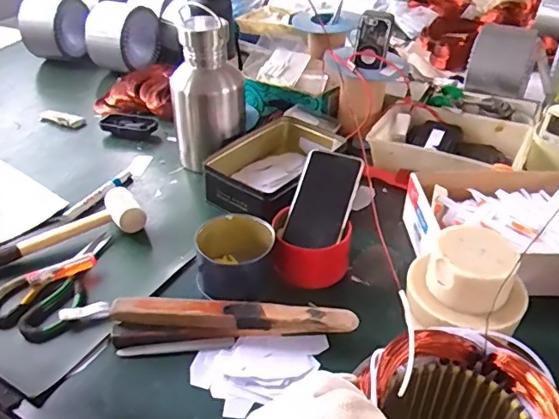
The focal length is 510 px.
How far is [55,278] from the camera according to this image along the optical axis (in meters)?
0.651

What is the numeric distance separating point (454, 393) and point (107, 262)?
1.602 ft

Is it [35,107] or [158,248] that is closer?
[158,248]

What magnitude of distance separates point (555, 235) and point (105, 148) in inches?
29.87

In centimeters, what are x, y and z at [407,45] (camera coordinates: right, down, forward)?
(35.3, -45.4, 141.0)

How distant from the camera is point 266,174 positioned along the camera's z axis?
2.808 ft

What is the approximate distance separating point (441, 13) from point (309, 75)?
2.354 ft

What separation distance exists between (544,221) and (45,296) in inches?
26.11

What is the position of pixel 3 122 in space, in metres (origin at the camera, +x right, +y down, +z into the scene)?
(-0.569, -0.179, 1.034)

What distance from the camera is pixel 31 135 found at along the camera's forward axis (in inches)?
40.21

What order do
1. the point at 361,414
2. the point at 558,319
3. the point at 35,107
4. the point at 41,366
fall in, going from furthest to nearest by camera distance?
the point at 35,107, the point at 558,319, the point at 41,366, the point at 361,414

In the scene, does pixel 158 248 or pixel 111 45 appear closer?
pixel 158 248

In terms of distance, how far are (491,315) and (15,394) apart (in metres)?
0.495

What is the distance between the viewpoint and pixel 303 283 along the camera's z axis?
2.144 ft

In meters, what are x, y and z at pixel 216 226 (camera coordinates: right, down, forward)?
(-0.081, 0.022, 0.654)

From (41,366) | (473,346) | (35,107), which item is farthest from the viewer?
(35,107)

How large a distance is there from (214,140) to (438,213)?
0.384 m

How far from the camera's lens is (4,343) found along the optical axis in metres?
0.587

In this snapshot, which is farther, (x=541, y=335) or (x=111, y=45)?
(x=111, y=45)

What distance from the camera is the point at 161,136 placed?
100.3 centimetres

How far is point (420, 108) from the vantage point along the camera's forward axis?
3.166 ft

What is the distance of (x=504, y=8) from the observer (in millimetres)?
1517

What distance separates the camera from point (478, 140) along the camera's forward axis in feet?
3.056
